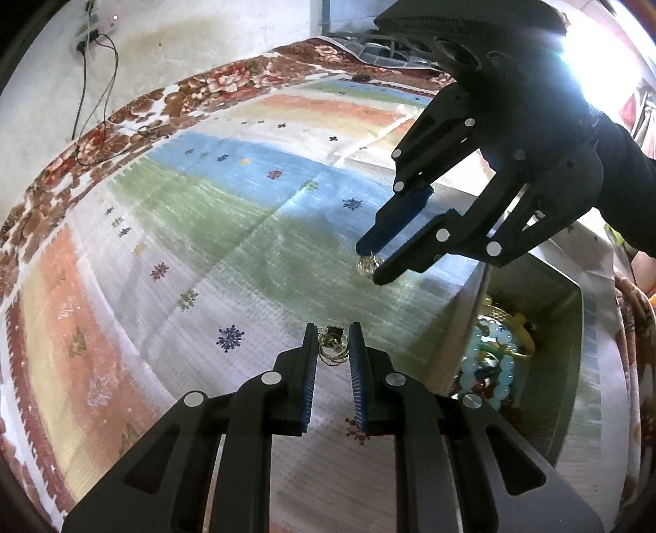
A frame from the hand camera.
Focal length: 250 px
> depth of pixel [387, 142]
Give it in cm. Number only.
38.8
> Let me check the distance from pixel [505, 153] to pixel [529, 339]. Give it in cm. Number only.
16.3
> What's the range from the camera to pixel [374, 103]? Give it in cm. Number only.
53.9
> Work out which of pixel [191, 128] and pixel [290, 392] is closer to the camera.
pixel [290, 392]
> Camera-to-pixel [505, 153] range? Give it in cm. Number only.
9.1
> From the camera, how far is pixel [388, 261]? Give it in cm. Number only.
13.6
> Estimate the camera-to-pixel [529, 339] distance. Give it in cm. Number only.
16.3
